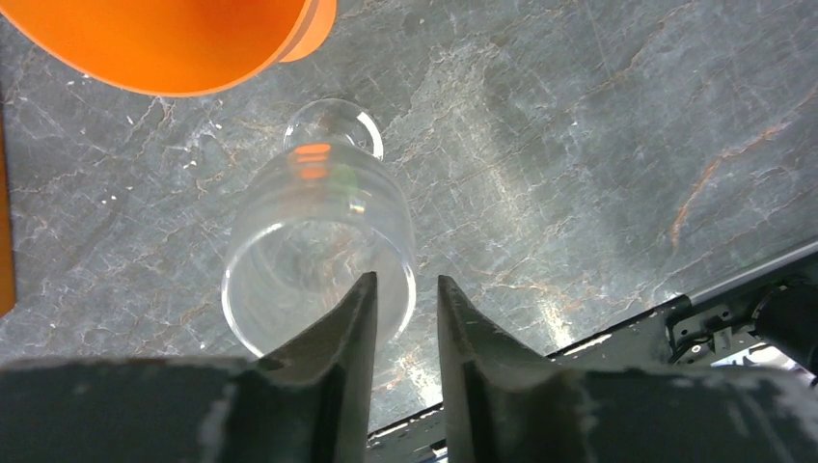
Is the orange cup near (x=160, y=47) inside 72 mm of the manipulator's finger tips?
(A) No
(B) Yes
(A)
